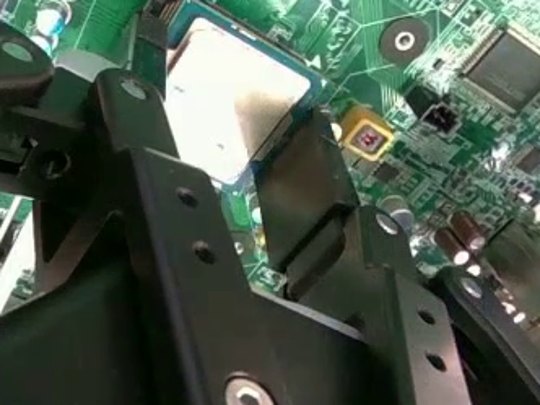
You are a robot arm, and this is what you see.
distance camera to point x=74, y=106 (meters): 0.112
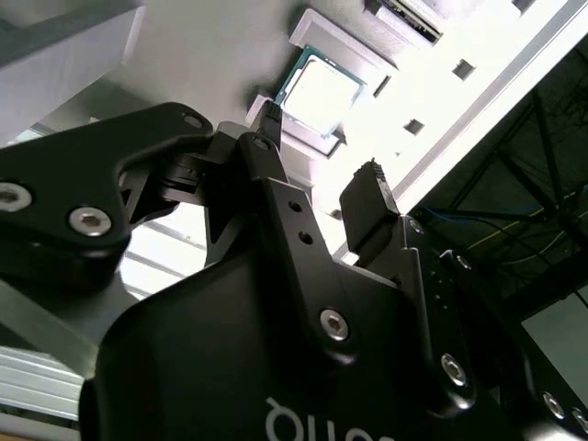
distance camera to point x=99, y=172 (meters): 0.075
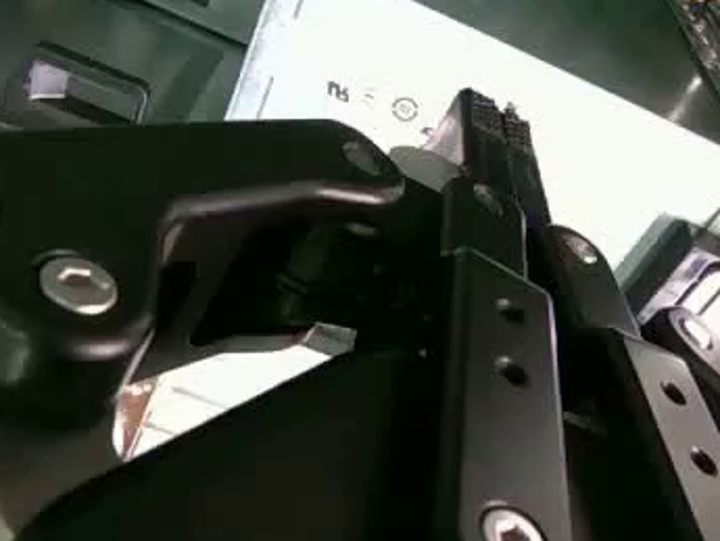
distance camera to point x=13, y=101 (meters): 0.223
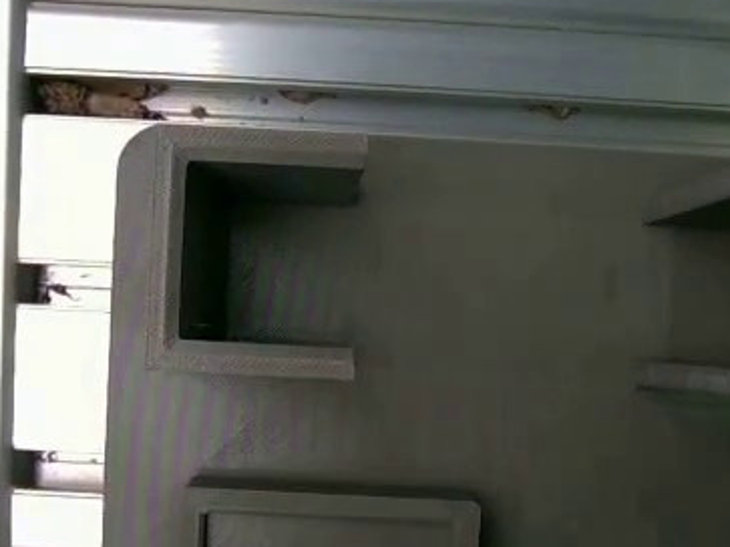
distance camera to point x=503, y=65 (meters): 0.178
